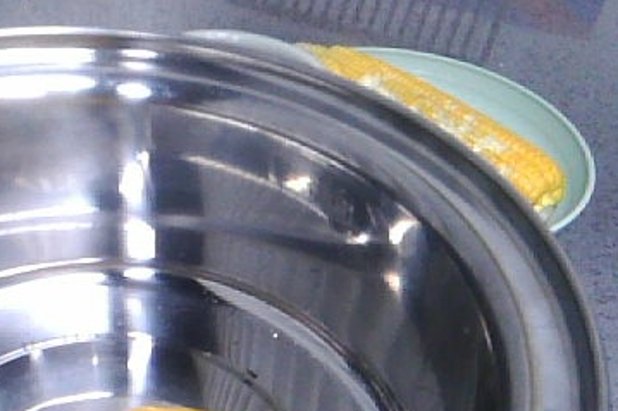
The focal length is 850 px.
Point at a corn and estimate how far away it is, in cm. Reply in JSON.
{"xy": [532, 172], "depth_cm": 41.0}
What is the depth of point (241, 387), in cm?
29.8
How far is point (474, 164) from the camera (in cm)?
24.5
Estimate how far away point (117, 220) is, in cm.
30.0
